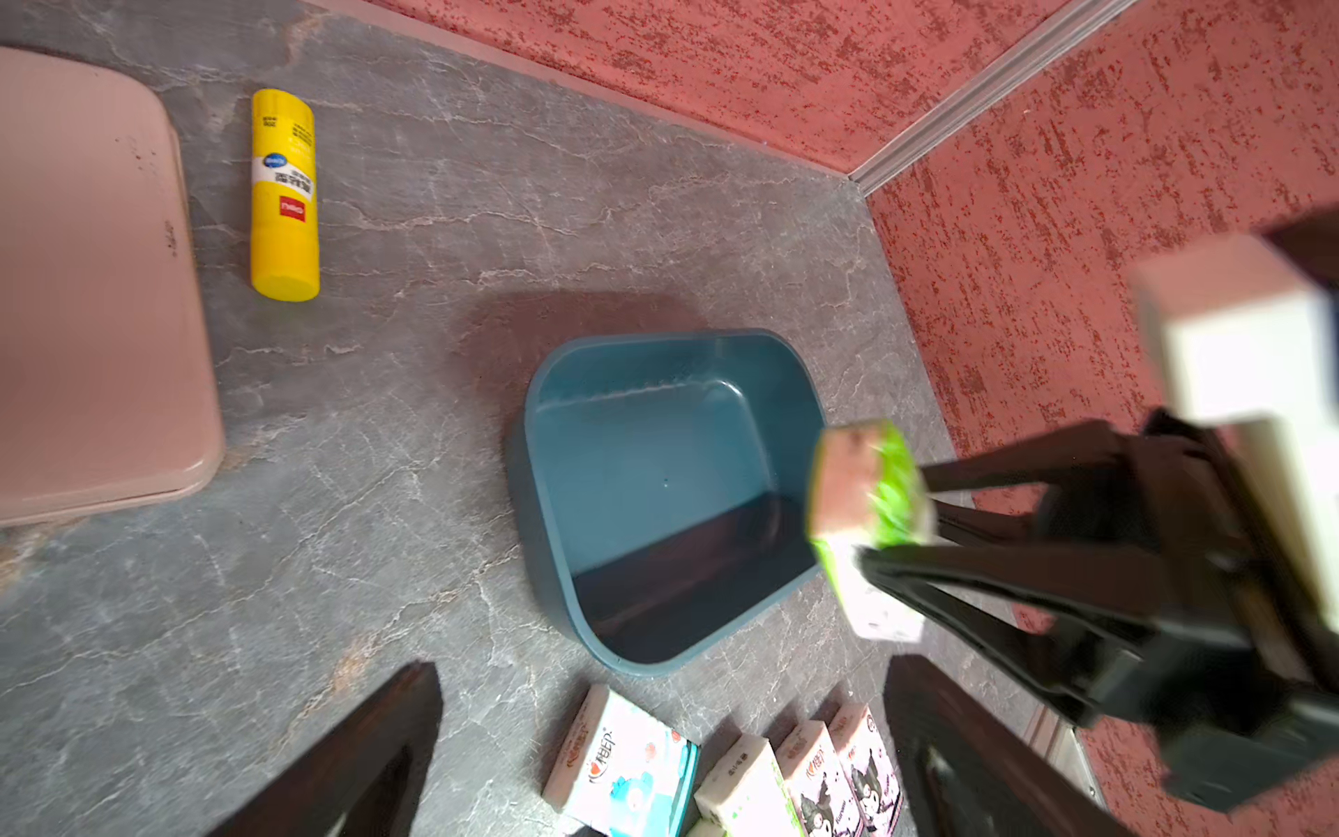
<question>Can you tell me whether the dark teal storage box or the yellow tube is closer to the camera? Tell me briefly.</question>
<answer>It looks like the yellow tube is nearer.</answer>
<question>Work out how far the dark teal storage box at [662, 440] is from the yellow tube at [286, 248]. Tell me briefly.</question>
<answer>approx 9.2 in</answer>
<question>Before I go further, how long is the yellow tube? Tell me briefly.</question>
<answer>3.9 in or so.</answer>
